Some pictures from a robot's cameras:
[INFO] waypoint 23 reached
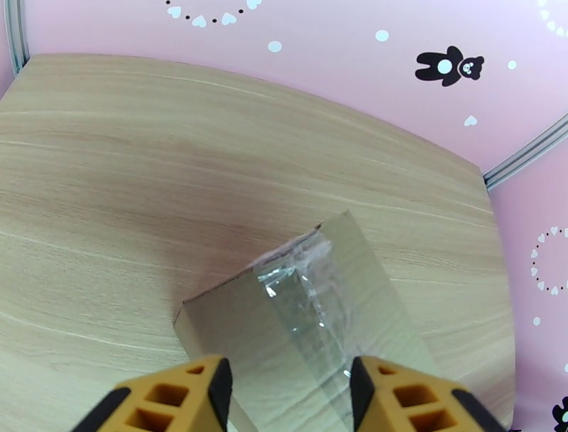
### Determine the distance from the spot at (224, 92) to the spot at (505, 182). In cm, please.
77.1

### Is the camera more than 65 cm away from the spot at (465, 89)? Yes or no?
No.

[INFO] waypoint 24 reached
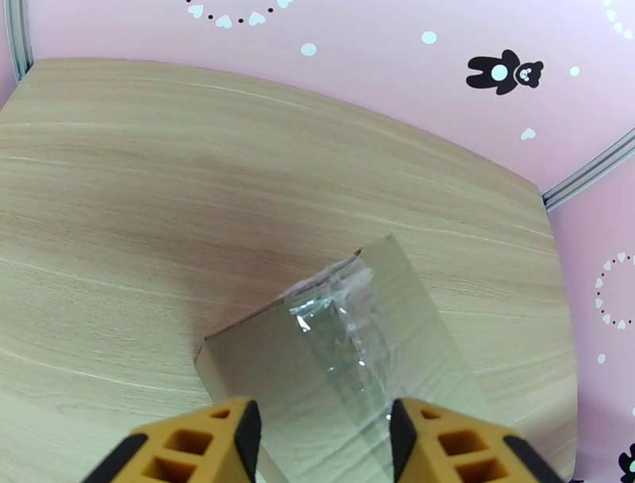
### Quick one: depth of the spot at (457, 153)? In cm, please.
57.0

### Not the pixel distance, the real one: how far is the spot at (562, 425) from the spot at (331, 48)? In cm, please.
78.0

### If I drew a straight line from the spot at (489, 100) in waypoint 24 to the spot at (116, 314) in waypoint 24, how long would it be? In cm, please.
61.9

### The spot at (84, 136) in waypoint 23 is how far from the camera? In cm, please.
30.7

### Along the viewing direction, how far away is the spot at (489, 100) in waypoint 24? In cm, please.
48.2

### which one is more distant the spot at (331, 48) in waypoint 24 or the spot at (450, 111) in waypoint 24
spot at (450, 111) in waypoint 24

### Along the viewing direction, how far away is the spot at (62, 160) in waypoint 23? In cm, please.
28.4

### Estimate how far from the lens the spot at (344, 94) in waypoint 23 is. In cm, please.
51.1

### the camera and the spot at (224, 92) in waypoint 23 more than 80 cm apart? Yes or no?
No.

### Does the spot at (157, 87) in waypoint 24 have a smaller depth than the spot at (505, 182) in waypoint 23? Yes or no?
Yes.

